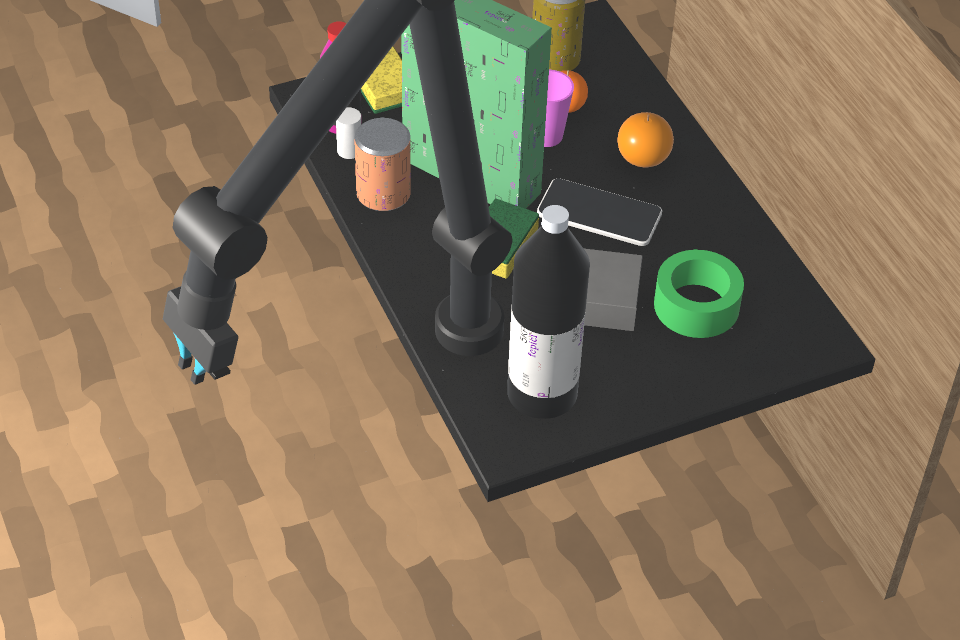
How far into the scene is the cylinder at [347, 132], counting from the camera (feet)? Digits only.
8.7
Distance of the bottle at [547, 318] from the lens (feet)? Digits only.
7.4
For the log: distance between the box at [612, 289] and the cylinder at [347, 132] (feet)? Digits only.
1.5
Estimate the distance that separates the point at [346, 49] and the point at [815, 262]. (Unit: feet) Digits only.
3.6
